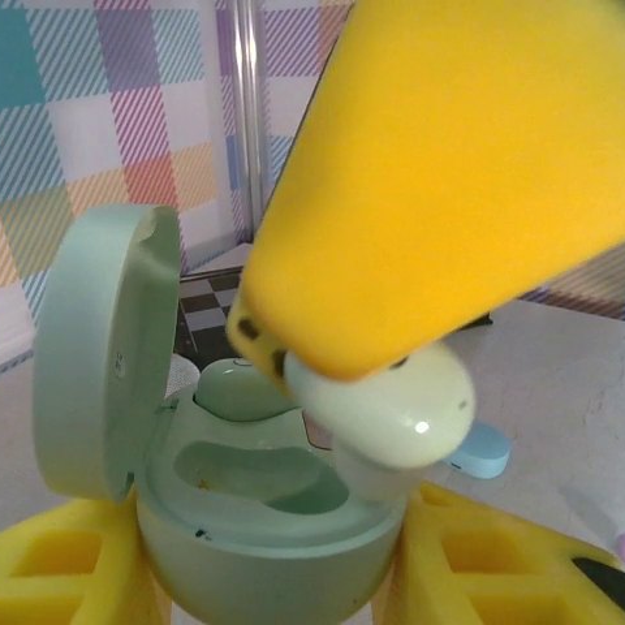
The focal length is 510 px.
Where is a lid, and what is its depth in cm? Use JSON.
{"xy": [108, 313], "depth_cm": 5.3}
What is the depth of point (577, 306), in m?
0.67
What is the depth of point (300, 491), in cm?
6.8
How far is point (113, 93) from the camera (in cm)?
62.1
